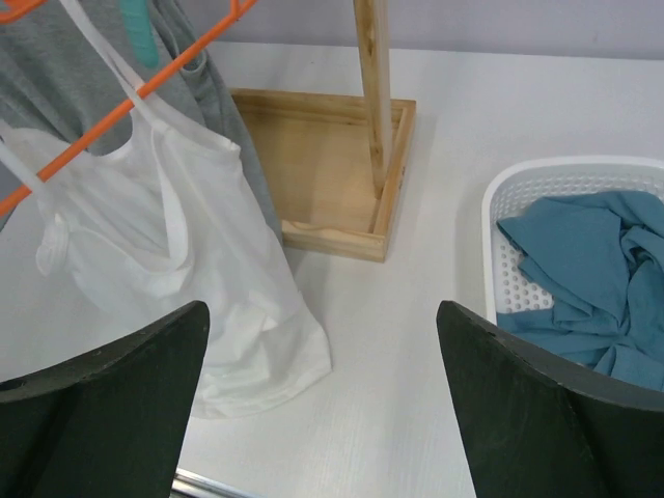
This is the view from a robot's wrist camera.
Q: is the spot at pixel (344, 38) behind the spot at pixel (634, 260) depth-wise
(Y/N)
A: Y.
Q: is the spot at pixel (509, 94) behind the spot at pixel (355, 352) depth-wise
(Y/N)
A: Y.
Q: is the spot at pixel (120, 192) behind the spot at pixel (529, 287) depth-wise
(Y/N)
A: N.
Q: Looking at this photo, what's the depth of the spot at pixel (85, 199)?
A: 29.3 cm.
